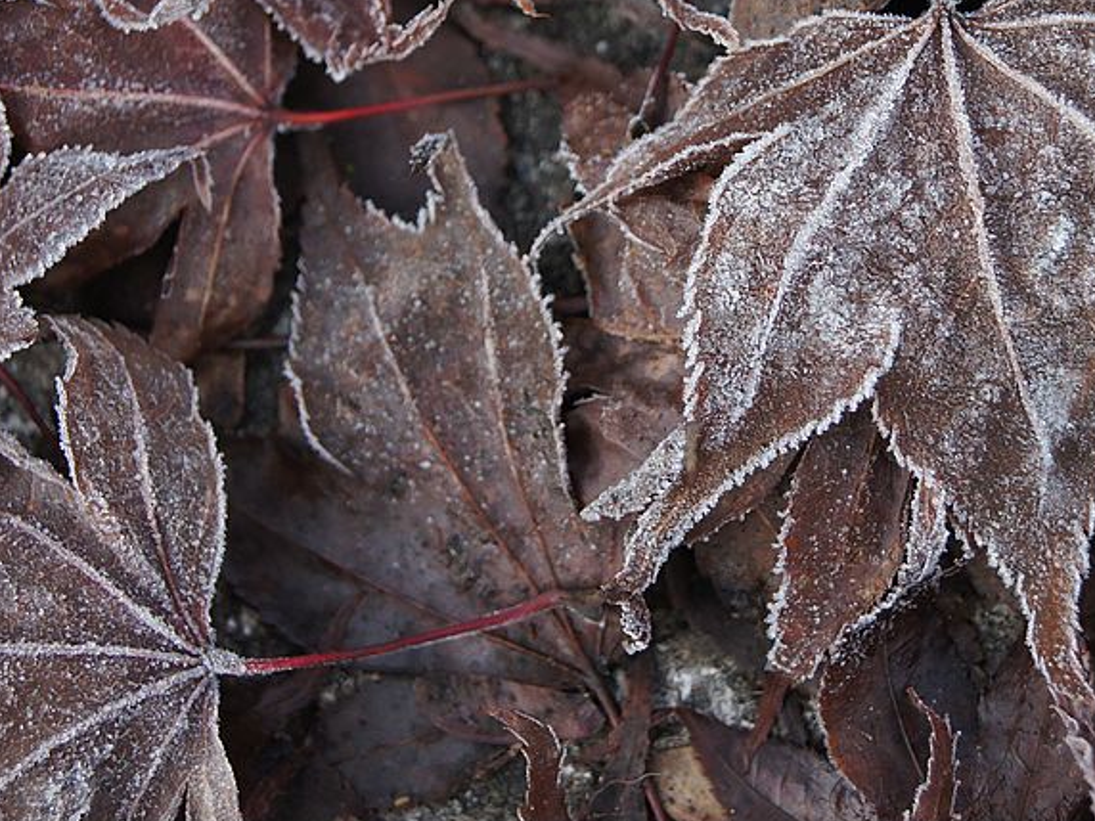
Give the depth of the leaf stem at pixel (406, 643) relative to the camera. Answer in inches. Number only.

7.0

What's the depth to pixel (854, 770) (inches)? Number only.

6.9

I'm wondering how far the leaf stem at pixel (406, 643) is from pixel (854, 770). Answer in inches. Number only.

1.5

